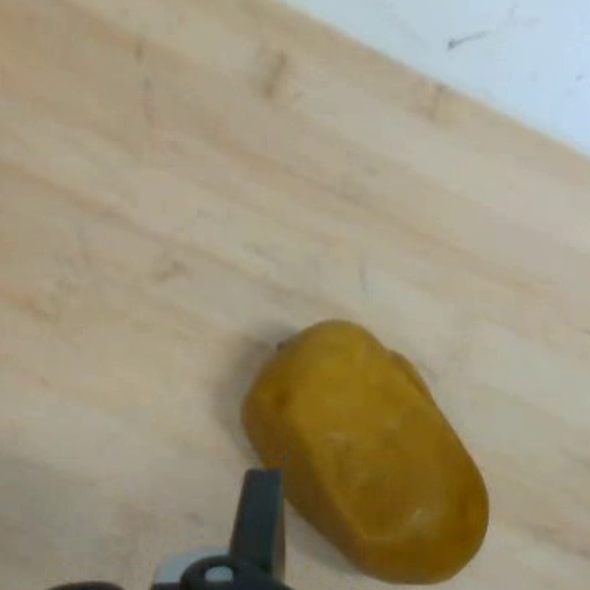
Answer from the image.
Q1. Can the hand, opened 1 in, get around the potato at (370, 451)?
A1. no

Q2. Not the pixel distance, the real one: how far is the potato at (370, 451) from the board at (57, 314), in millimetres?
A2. 121

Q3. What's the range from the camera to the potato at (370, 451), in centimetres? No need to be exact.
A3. 30

